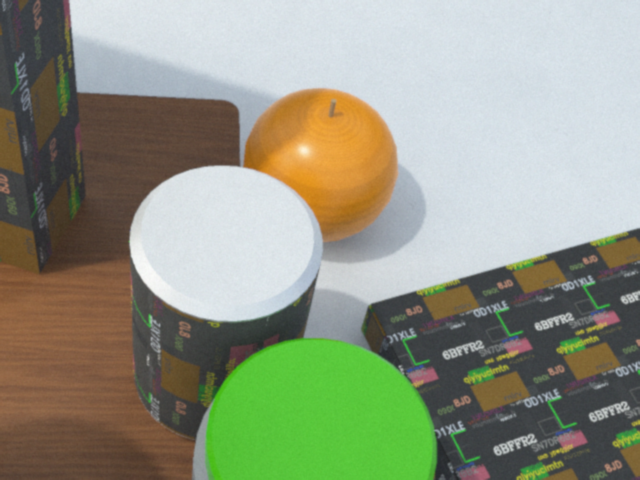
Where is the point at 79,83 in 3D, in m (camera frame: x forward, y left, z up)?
(0.571, 0.136, 0.089)

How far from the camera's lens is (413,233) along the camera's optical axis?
0.539 meters

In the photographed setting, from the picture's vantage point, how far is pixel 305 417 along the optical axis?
14.06 inches

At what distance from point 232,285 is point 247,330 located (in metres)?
0.018

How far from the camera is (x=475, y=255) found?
21.08 inches

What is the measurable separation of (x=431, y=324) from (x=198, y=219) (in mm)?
143

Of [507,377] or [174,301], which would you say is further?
[507,377]

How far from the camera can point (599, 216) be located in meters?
0.564

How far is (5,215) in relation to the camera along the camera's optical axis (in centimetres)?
46.0

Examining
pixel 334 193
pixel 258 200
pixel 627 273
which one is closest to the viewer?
pixel 258 200

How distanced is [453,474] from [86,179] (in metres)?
0.244

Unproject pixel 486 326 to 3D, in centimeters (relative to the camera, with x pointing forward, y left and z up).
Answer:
(48.1, -7.9, -4.1)

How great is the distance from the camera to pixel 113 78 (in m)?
0.577

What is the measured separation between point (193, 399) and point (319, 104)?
0.516ft

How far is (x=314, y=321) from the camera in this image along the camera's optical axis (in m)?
0.497

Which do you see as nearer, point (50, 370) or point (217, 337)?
point (217, 337)

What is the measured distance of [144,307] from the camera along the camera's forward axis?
38.6cm

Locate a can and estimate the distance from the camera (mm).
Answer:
(215, 284), 371 mm
